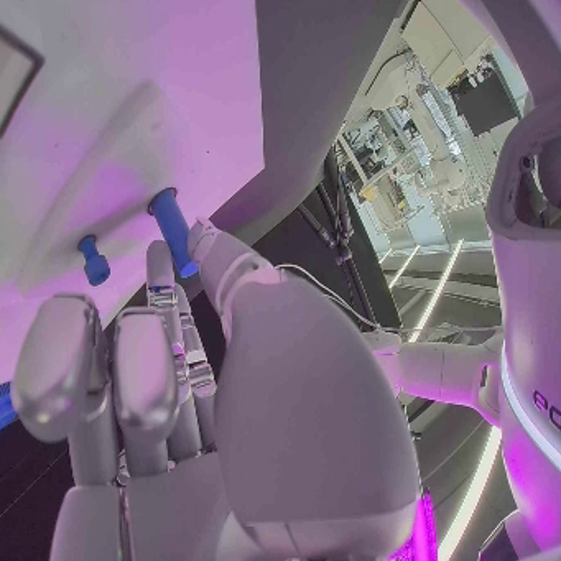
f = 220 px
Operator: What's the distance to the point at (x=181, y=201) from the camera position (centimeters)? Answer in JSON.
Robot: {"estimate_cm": 15}
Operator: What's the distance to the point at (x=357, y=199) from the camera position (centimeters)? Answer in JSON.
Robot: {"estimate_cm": 312}
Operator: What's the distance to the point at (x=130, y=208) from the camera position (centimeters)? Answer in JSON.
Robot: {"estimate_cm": 11}
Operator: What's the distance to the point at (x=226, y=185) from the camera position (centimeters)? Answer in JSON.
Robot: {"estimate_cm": 19}
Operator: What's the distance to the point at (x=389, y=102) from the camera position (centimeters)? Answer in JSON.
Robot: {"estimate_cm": 188}
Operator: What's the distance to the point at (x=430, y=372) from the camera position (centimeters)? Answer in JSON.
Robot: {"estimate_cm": 36}
